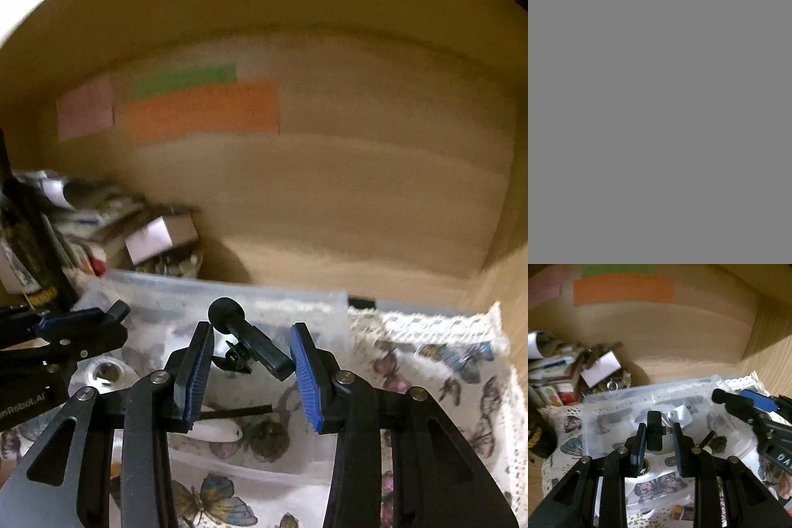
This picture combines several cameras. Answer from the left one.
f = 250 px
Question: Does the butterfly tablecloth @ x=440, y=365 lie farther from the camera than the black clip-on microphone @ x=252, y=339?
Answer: Yes

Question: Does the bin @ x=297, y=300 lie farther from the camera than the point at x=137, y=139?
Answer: No

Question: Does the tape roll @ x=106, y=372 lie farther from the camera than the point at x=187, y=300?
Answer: No

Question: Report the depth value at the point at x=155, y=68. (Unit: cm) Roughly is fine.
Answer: Roughly 22 centimetres.

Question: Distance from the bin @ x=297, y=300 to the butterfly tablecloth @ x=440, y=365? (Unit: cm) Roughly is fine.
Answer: Approximately 19 centimetres.

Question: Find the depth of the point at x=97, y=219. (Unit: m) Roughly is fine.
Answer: About 0.25 metres from the camera.

